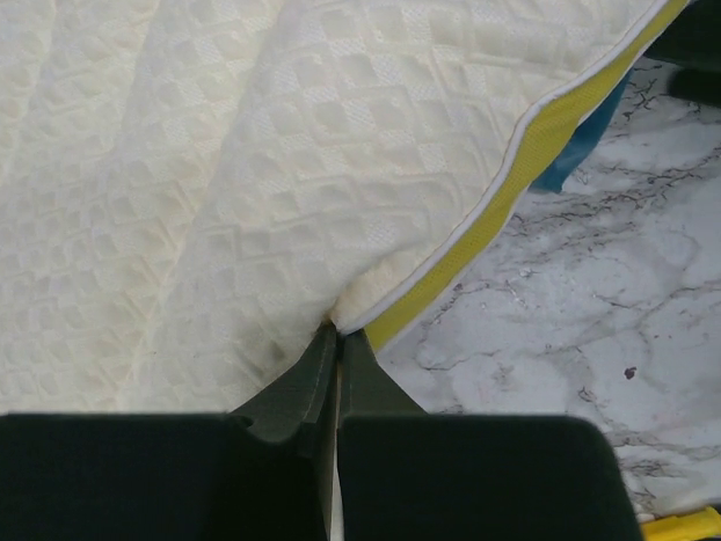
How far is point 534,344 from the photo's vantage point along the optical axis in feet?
1.021

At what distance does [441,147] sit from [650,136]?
21.1cm

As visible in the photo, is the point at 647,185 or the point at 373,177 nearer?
the point at 373,177

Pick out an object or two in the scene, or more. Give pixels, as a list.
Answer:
- yellow band (476, 239)

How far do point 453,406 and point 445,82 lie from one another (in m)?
0.249

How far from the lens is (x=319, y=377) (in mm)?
99

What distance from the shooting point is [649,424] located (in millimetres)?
319

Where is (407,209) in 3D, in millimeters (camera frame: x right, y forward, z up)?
(14, 136, 18)

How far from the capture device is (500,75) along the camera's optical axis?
134mm

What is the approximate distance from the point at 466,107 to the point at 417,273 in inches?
2.04

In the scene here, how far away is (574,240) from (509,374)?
0.335ft

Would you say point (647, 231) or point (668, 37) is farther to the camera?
point (647, 231)

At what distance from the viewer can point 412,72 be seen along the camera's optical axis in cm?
13.6

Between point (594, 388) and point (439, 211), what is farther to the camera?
point (594, 388)

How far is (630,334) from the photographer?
305 mm

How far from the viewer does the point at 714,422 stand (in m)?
0.316

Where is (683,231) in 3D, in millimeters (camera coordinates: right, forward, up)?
(206, 286, 25)

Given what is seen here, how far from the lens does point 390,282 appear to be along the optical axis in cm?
13.5
